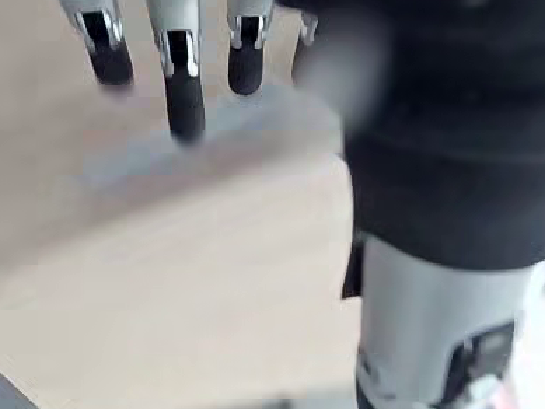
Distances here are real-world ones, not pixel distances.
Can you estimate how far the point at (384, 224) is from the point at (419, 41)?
0.029 m
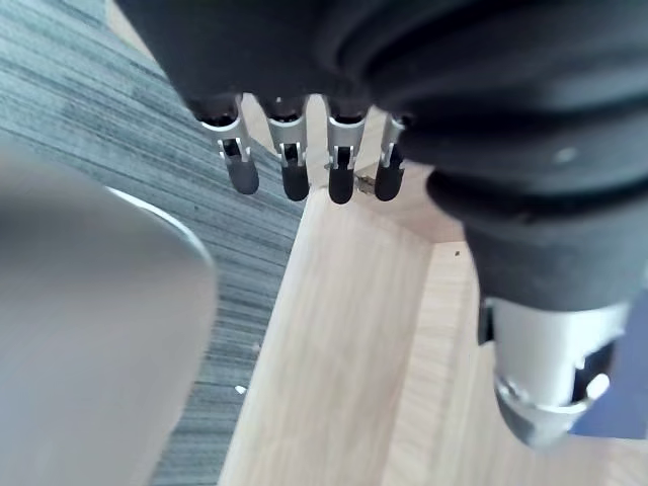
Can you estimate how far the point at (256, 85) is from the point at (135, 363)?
0.132 m
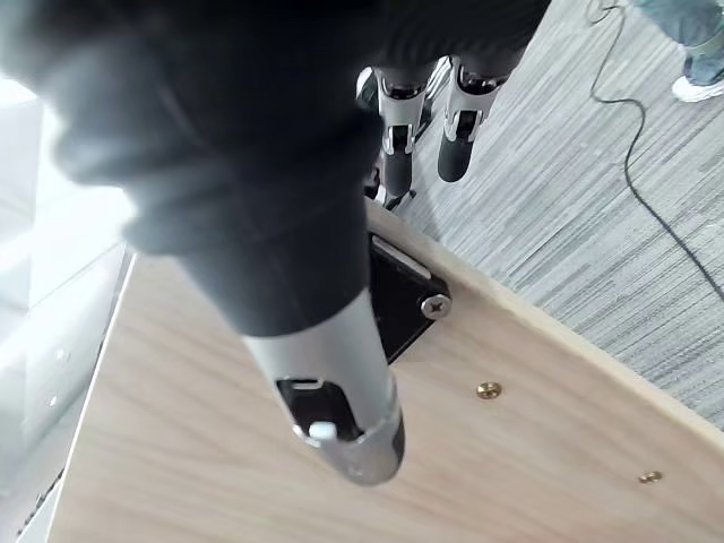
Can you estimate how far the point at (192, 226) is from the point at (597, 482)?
0.237 m
